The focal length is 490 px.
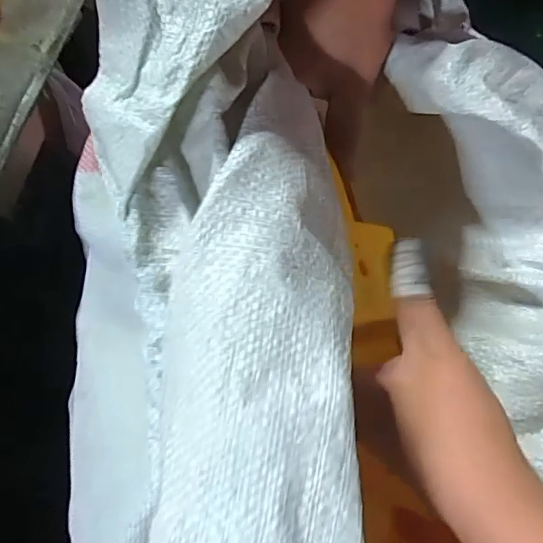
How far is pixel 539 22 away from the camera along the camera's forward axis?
139.5 centimetres

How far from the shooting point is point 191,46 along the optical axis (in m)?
0.167

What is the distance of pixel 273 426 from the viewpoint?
0.164 meters

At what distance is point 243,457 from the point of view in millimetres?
163

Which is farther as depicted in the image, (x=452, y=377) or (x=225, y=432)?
(x=452, y=377)

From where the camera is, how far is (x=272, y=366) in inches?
6.58

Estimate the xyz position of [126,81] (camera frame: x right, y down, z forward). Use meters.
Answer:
(-0.057, -0.074, 0.185)

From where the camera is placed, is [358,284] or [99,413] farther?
[99,413]

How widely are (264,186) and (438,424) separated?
0.432 ft

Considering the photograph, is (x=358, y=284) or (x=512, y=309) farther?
(x=512, y=309)

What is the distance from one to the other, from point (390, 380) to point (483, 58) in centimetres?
18.7

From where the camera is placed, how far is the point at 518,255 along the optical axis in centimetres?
30.5

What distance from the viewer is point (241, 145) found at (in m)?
0.182

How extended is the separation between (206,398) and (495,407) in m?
0.134

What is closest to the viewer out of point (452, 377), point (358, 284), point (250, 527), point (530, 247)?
point (250, 527)

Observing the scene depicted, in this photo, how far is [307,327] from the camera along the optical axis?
6.71 inches

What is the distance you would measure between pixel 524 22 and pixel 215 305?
1627mm

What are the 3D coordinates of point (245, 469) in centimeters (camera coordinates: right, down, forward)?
(-0.9, 6.3, 16.3)

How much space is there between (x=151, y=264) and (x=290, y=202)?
0.059m

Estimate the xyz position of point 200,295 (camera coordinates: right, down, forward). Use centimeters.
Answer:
(-2.5, 0.8, 17.3)

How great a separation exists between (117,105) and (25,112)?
44.1 centimetres

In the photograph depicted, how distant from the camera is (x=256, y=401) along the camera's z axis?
16.5 cm

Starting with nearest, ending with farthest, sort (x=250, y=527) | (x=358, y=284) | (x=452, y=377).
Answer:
(x=250, y=527)
(x=452, y=377)
(x=358, y=284)
